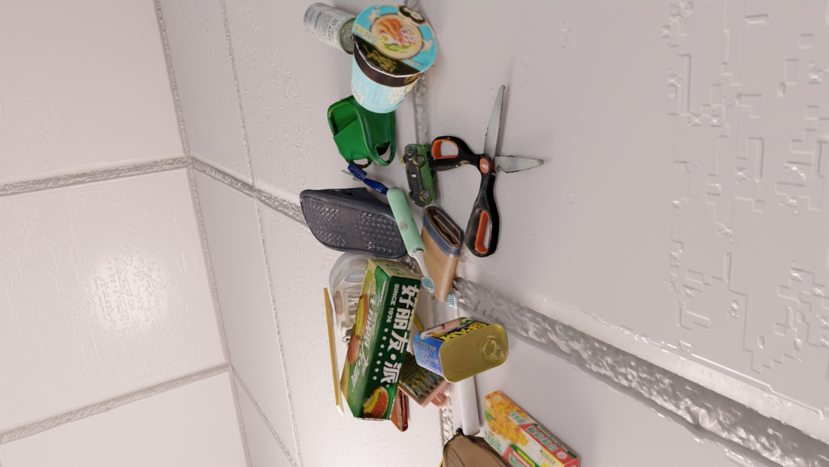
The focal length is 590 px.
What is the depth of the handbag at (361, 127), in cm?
94.8
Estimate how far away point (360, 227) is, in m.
0.99
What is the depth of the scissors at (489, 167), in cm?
73.5
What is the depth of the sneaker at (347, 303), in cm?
110.5
